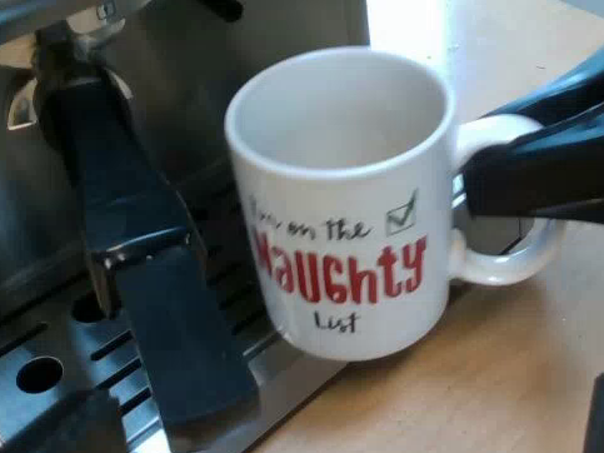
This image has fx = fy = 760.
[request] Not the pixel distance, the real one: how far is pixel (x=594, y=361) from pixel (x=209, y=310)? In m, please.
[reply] 0.283 m
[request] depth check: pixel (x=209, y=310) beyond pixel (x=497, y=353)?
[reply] no
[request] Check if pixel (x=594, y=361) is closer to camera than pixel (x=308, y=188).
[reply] no
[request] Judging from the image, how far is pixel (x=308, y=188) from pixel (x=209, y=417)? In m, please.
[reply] 0.107 m
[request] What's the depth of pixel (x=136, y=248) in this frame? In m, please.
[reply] 0.178 m
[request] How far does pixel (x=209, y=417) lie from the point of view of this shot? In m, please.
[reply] 0.151 m
